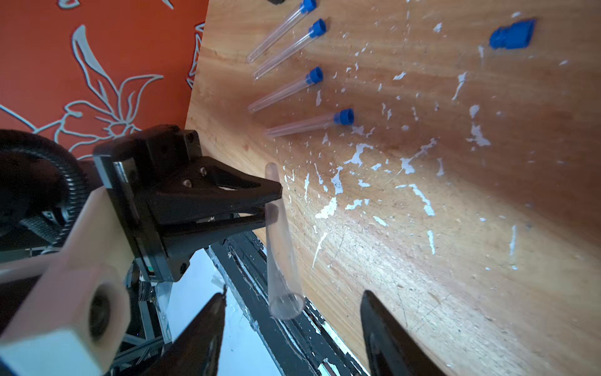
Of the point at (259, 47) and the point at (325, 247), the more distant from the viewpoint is the point at (259, 47).
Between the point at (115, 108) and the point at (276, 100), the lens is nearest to the point at (276, 100).
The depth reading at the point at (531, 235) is 0.15 meters.
